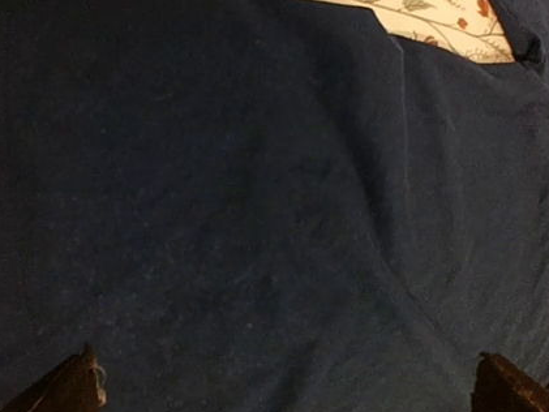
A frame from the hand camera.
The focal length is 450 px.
- Find the real distance, not the image one, between the spot at 526,146 and the spot at 547,258. In millimetres, please. Roughly is fine. Just the number.
= 104
- How far is the spot at 526,102 from me, looking through this camera? In millimetres, please. Roughly is fine. Just the number.
= 295
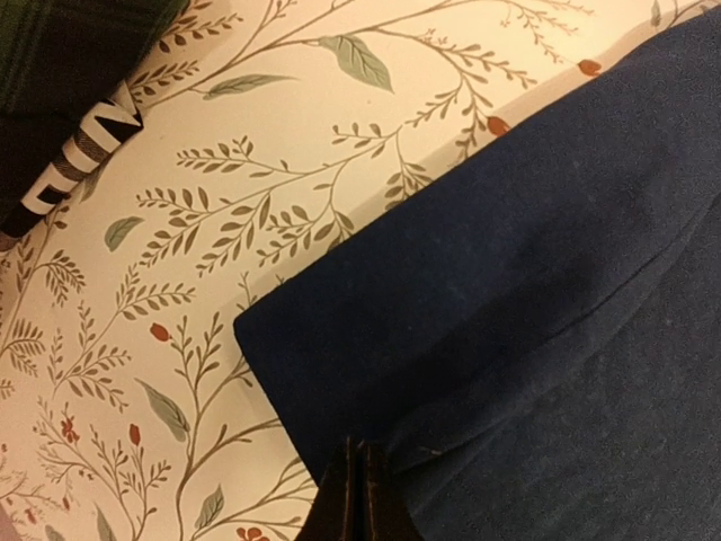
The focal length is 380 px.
- Find the real distance, not the image one, between the spot at 212,329 and the spot at 501,487. In millimetres, please. Roughly is fine. Just the number.
= 124
- How far is the spot at 88,115 from me, looking through this camera? In millimetres, please. Roughly is fine. Just the number.
= 129
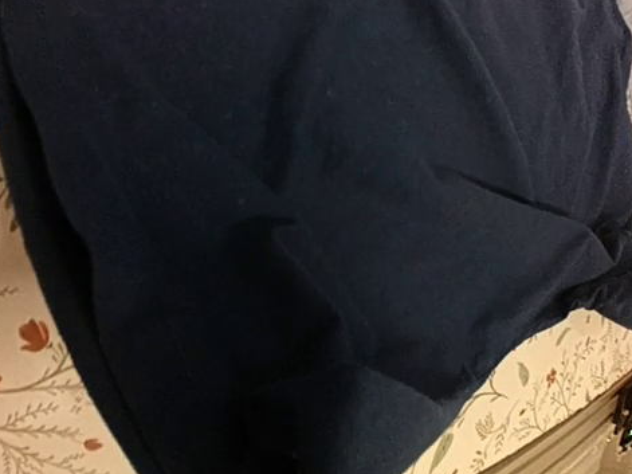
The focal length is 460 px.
- Find the real distance, not the image one, between the spot at 341,19 and the spot at 566,18. In millimetres, please. Roughly is fine. Just the number.
= 243
- How far is the spot at 125,458 from me, looking through this camera? In millimetres, please. Roughly is fine. Just the number.
= 161
